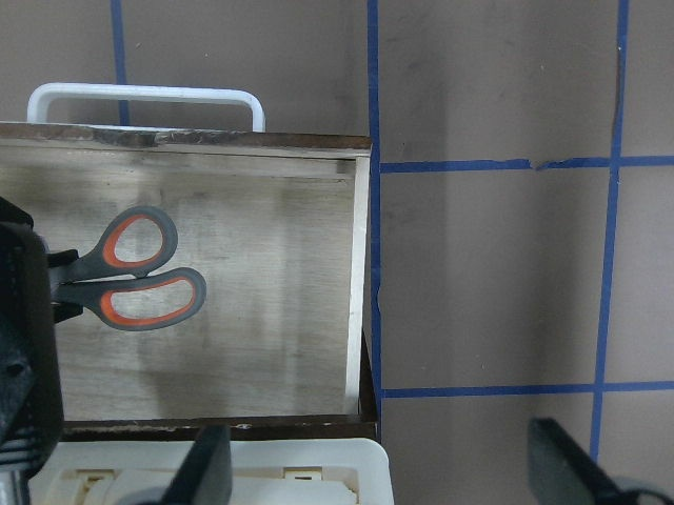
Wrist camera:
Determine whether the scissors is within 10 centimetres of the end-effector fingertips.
Nope.
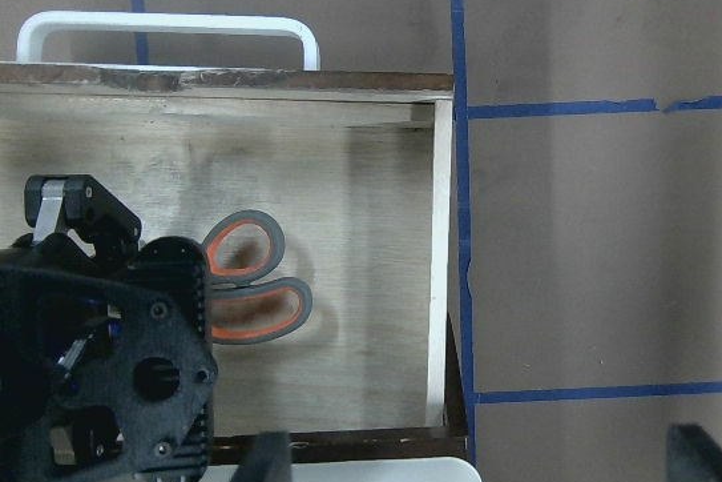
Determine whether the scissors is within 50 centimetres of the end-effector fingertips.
Yep.
